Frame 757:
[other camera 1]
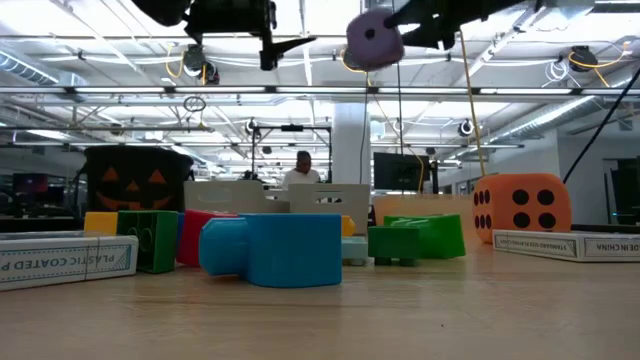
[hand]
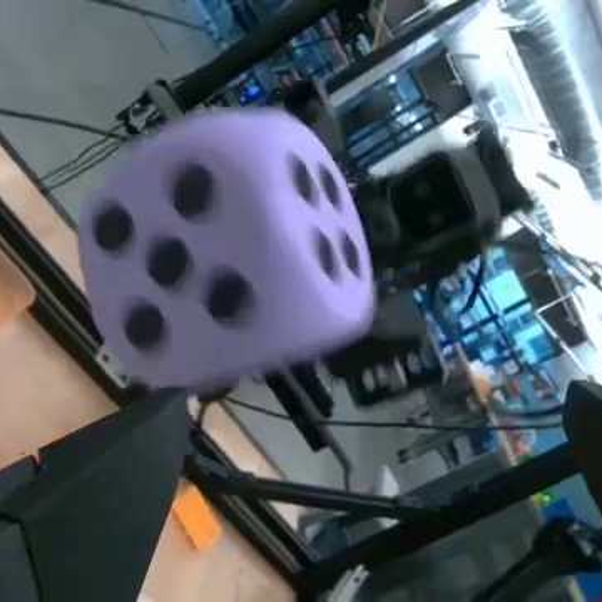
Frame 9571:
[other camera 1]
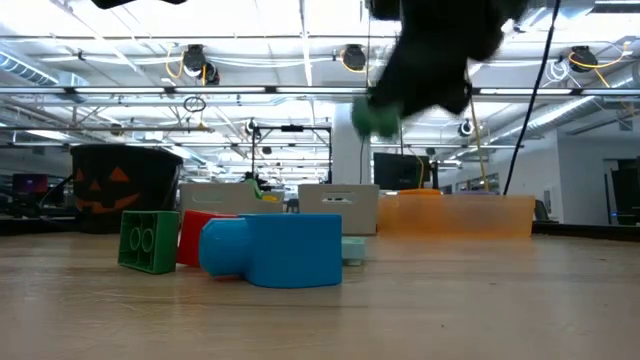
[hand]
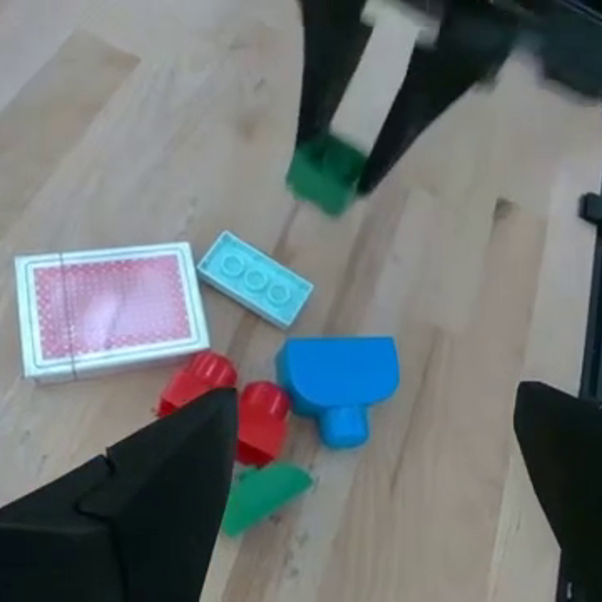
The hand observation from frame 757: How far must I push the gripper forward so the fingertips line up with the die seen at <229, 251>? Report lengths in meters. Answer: Approx. 0.055 m.
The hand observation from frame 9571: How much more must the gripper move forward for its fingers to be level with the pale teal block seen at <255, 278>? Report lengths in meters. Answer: 0.213 m in the pointing direction.
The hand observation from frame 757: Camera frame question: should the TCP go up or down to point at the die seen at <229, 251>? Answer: Up in the wrist-cam view.
